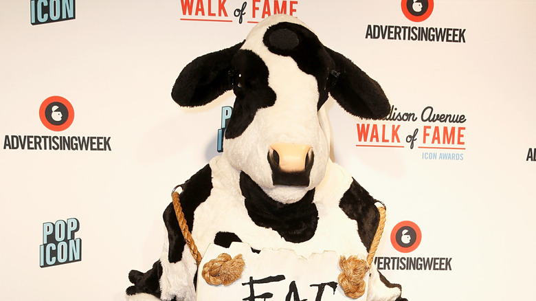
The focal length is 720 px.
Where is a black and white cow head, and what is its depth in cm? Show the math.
Location: (279, 102)
Endpoints: (207, 54), (328, 143)
Size in the image = √((328 - 207)² + (143 - 54)²) = 150 px
Real size ≈ 44.0 cm
Depth = focal length × real size / size in the image = 720 × 44.0 / 150 = 211.2 cm
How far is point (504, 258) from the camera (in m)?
3.054
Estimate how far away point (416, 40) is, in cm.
297.1
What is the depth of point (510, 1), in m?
3.024
